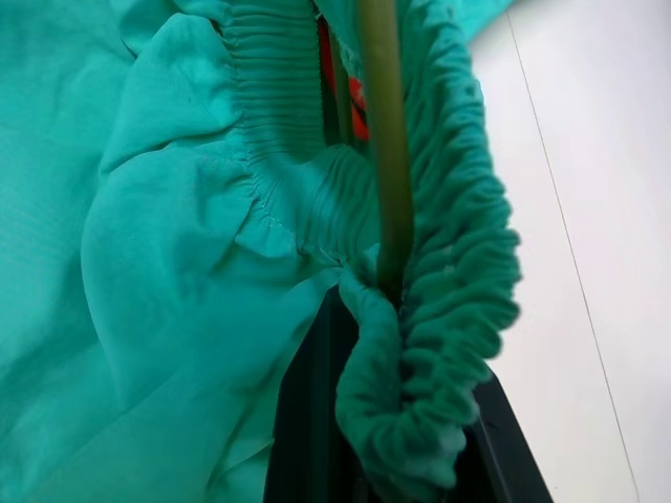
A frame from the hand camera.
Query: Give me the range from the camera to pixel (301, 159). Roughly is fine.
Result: 12 centimetres
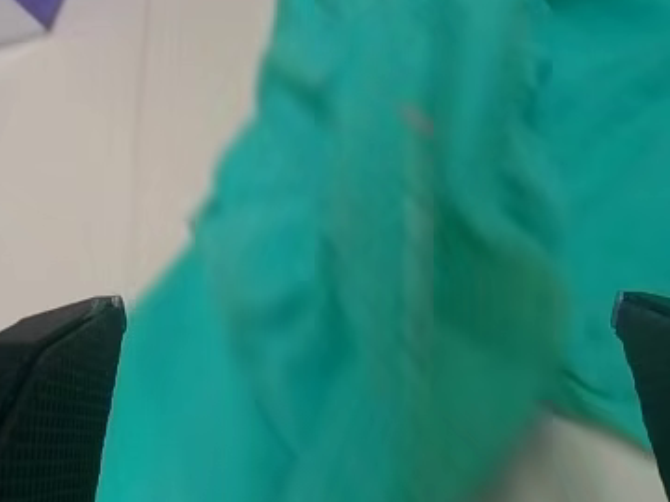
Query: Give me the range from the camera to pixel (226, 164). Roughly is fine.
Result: 30 centimetres
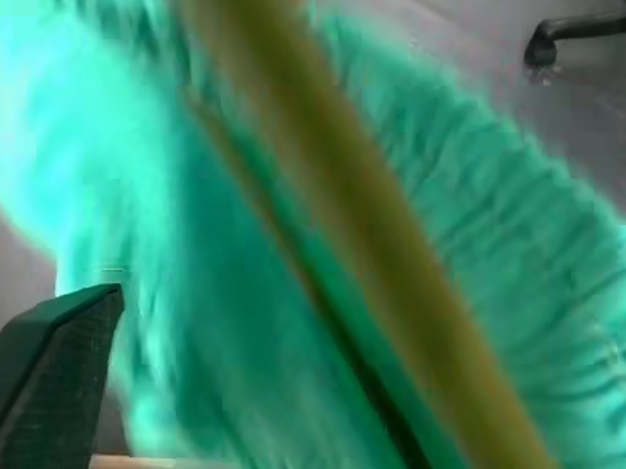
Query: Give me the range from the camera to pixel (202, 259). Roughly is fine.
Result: 11 centimetres
